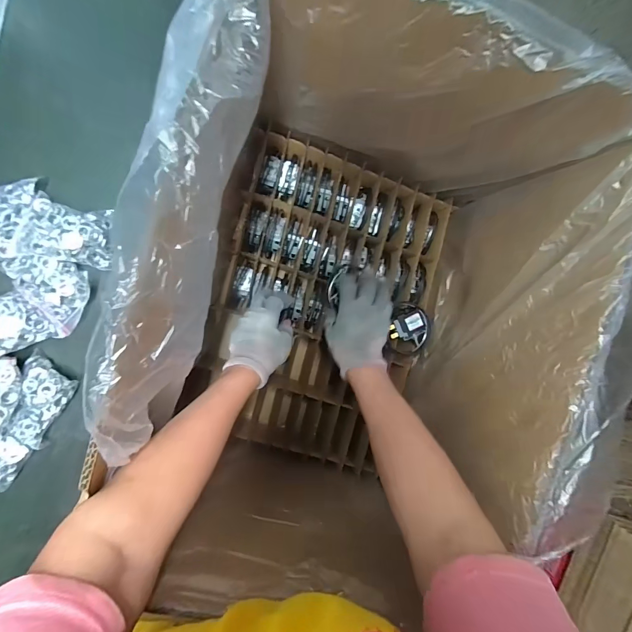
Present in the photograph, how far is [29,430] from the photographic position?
0.35 m

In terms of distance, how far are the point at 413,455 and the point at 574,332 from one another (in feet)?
0.60

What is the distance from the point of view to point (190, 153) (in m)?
0.21

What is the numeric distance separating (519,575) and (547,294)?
0.24 m

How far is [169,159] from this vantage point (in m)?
0.20

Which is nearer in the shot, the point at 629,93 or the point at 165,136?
the point at 165,136

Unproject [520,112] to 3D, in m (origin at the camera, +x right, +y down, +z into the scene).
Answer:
(0.188, -0.187, 0.316)

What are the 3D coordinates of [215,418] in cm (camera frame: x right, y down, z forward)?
(-10.1, 10.3, 34.8)

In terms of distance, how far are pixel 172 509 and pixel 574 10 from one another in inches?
77.12

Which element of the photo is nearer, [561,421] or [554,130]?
[561,421]

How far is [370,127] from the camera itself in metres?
0.41

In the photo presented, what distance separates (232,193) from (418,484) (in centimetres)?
44.9

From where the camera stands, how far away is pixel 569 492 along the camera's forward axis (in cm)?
30.3

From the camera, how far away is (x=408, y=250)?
0.57 m

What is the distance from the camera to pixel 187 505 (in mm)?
290

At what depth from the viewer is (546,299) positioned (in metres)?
0.34

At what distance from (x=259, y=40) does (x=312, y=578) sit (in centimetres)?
44.5

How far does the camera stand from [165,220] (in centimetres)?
20.9

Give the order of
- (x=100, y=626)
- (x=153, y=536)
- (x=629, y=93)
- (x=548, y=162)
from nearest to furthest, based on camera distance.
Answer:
(x=100, y=626) → (x=153, y=536) → (x=629, y=93) → (x=548, y=162)

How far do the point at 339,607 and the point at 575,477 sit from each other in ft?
0.78

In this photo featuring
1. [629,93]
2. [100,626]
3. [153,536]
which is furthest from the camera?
[629,93]

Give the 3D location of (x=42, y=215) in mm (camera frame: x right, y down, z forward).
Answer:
(-262, -97, 332)

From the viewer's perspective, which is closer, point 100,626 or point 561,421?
point 100,626
